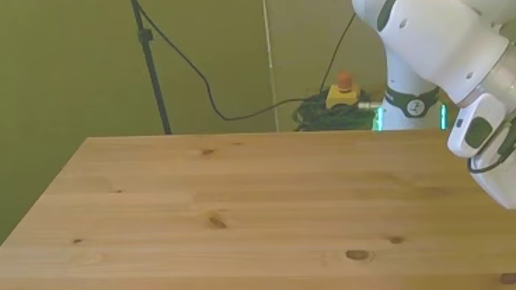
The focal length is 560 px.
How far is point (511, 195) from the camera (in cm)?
59.5
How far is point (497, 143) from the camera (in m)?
0.58
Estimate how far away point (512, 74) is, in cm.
56.1
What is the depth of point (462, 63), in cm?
56.5
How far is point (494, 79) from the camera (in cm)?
56.1
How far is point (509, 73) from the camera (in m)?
0.56
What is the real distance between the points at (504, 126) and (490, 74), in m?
0.06
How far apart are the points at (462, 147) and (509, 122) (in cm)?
6.1
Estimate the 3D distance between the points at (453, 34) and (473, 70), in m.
0.04
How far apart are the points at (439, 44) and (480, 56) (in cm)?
4.3
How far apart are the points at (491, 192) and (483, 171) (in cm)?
2.5
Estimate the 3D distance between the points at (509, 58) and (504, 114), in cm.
5.7
